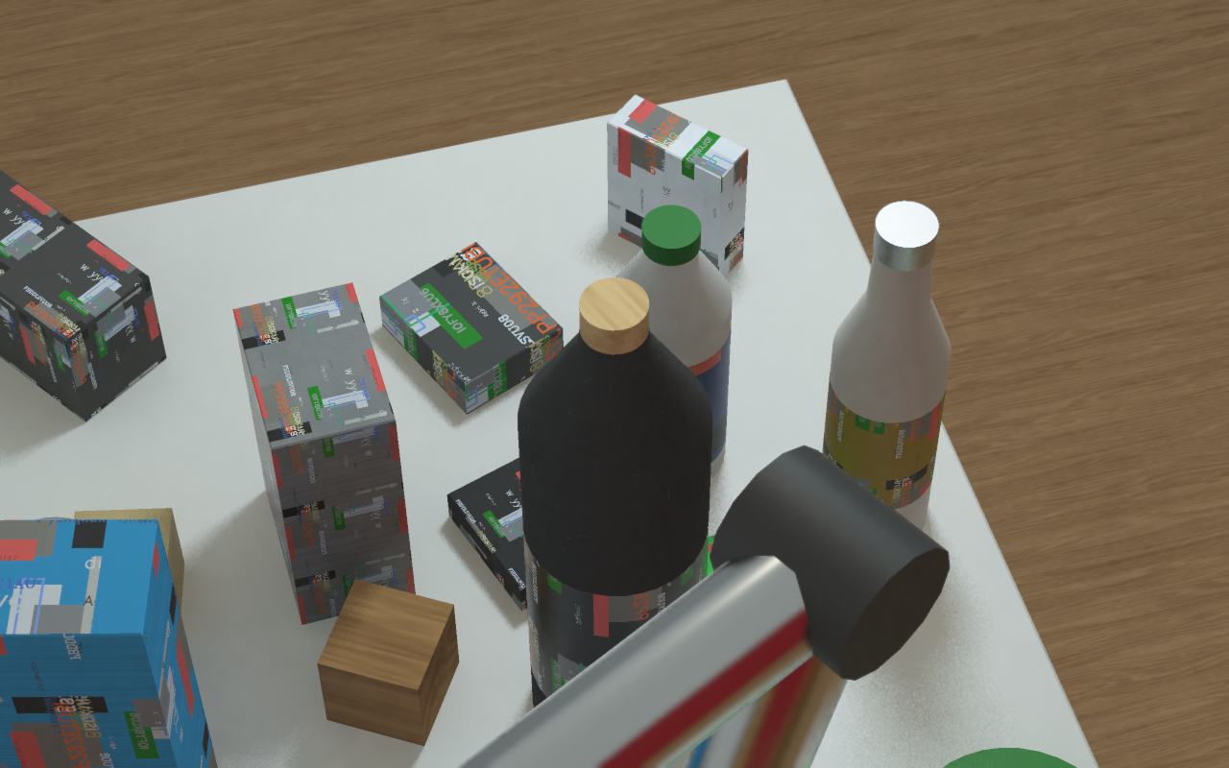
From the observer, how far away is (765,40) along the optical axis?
112.09 inches

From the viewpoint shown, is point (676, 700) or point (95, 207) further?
point (95, 207)

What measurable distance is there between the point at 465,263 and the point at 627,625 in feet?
1.144

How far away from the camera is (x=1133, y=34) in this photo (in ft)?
9.354

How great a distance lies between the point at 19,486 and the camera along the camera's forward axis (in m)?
1.430

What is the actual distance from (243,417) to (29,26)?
5.026ft

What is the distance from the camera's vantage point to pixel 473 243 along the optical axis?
150.6 cm

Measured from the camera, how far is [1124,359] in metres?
2.558

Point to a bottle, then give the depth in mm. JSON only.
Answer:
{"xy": [610, 485], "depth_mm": 1132}

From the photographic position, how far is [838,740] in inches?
52.16

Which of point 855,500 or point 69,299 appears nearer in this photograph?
point 855,500

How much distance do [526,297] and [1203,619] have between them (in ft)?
3.593

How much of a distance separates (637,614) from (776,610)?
337 millimetres

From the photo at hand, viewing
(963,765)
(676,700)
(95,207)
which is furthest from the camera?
(95,207)

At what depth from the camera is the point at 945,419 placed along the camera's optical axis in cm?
251.2

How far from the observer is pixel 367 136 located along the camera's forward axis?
2.757 meters

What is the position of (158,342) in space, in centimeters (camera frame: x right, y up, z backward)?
(-25.9, 2.4, -147.2)

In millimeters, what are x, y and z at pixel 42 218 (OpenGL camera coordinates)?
(-323, 93, -1458)
